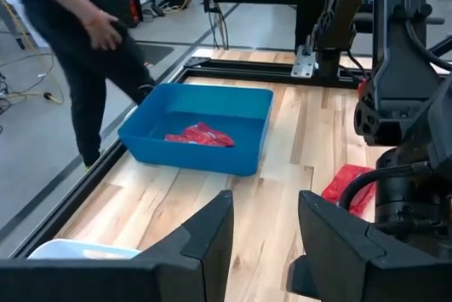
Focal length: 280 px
Which side of centre would the red packet at <333, 188> appear on in a copy of this photo wrongly mirrored left-to-right once, left or right?

left

Which direction, left or right, would a camera pan that heads away from the red packet at <333, 188>?

left

